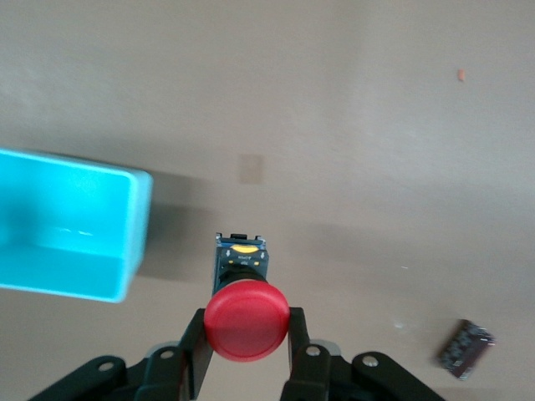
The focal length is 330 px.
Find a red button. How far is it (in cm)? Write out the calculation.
Position in the image: (247, 315)
Edges: (204, 320), (287, 320)
Apparent size = 287 − 204 = 83 px
Real size ≈ 3.6 cm
Depth = focal length × real size ÷ apparent size = 330 × 3.6 ÷ 83 = 14.3 cm
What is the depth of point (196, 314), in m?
0.151
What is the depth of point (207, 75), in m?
0.301
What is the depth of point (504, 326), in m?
0.380
